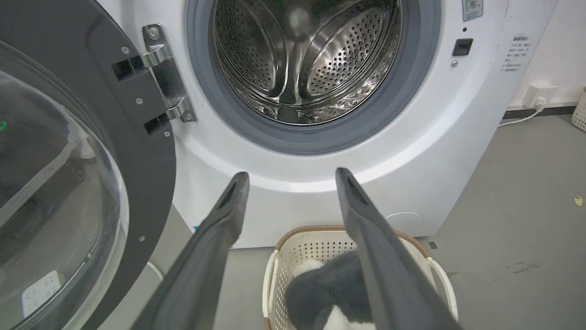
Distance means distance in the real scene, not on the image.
measured distance pixel (x=530, y=108) to pixel (x=183, y=146) ... 134.2 centimetres
pixel (x=175, y=75) observed depth ... 32.2 centimetres
pixel (x=183, y=146) distance to camera ... 38.5 centimetres
viewer distance to pixel (x=103, y=139) ... 24.8 centimetres
extra camera distance pixel (x=530, y=108) compared to pixel (x=350, y=277) ... 48.4 centimetres
